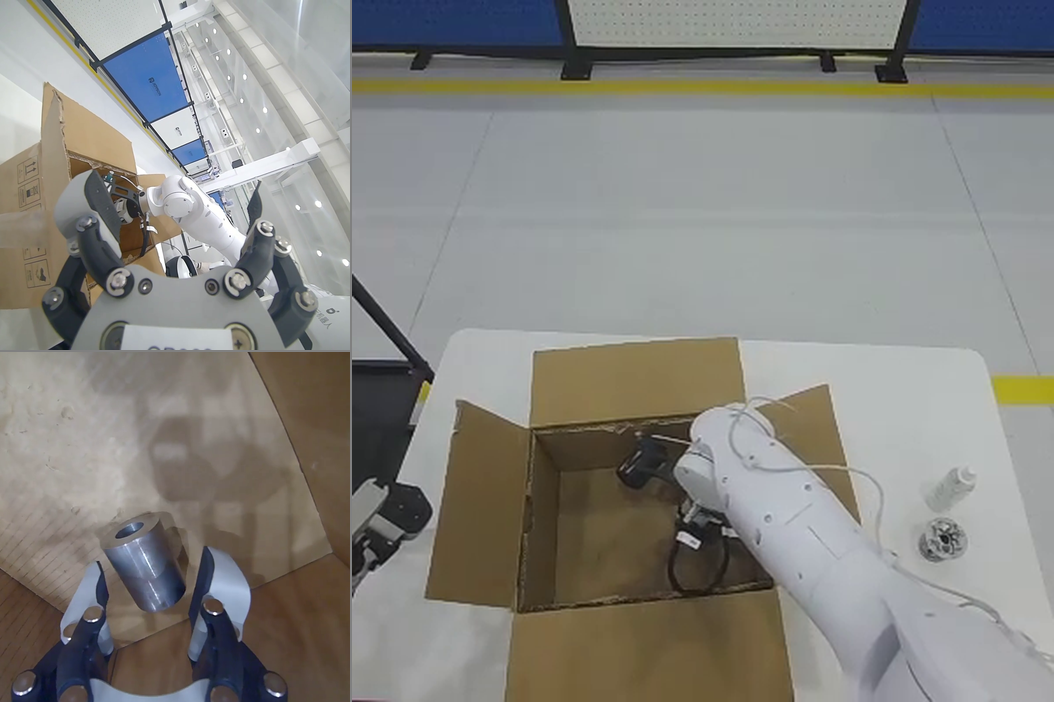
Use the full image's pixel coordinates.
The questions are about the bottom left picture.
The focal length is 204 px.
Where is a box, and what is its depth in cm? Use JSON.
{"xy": [22, 436], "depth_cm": 11.0}
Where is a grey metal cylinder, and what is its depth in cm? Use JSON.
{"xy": [142, 554], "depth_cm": 10.7}
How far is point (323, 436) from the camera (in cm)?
7.7
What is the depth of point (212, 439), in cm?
10.7
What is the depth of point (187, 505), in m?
0.128
